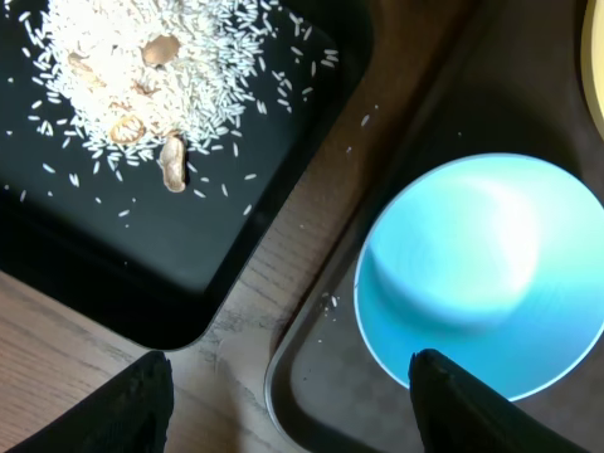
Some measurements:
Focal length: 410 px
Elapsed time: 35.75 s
Please determine whether the surface at 77,146 is closer to the camera than the surface at 134,375. Format: JSON
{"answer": false}
Need depth of the surface at 433,335 from the camera. (in metres) Format: JSON
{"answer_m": 0.23}
How far would I have to move to get from the black tray at pixel 33,264 to the surface at 134,375 in a straight line in metres? Format: JSON
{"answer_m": 0.16}
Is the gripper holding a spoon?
No, there is no spoon in the gripper.
How much deeper does the surface at 493,296 sit in the image than the black tray at pixel 33,264 in metres? Format: JSON
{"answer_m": 0.04}
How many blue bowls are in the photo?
There is one blue bowl.
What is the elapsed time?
35.75 s
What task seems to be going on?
Sorting items out of rice
